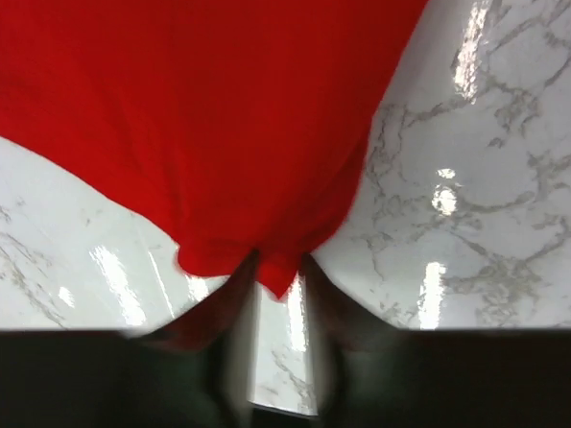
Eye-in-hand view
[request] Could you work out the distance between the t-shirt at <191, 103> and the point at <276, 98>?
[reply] 0.029m
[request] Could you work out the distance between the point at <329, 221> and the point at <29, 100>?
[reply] 0.120m
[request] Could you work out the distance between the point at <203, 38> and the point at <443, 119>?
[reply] 0.074m
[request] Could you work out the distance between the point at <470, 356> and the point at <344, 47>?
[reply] 0.088m
